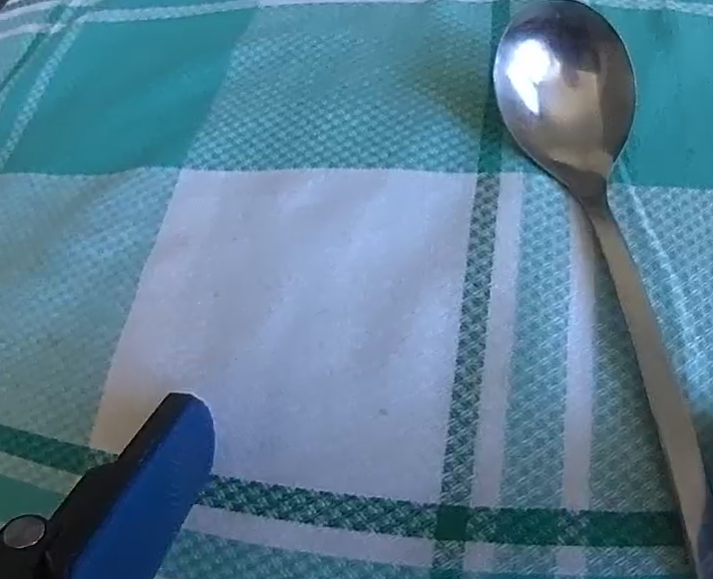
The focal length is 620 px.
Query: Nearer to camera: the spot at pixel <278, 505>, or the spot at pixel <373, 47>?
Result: The spot at pixel <278, 505>
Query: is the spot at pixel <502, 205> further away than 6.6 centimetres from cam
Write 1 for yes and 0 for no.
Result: 1
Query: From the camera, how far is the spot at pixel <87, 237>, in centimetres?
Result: 15.4 centimetres
